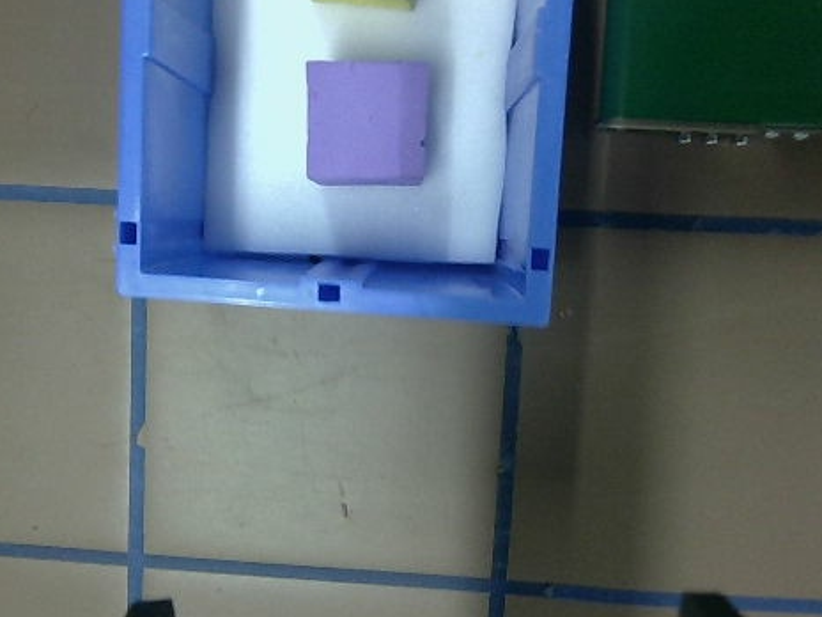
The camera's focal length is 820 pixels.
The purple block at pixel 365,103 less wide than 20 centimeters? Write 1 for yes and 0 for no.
1
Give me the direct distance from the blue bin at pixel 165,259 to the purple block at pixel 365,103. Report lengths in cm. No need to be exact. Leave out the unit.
14
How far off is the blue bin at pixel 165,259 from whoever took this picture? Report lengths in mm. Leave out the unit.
467
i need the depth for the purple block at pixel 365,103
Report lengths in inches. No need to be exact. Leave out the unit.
18
